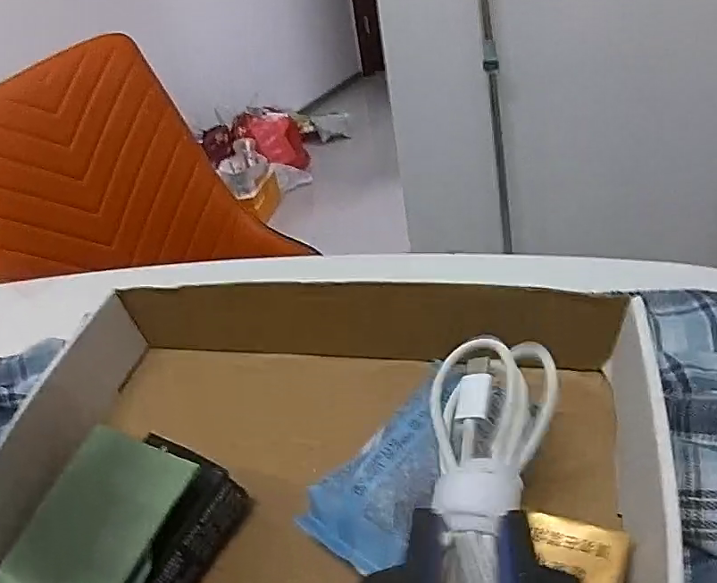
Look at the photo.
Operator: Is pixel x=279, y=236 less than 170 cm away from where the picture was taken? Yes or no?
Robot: yes
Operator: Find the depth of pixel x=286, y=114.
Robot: About 243.1 cm from the camera.
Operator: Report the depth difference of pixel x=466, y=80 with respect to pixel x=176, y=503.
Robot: Something like 98.4 cm.
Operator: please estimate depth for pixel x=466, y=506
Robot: I'd estimate 13.1 cm.
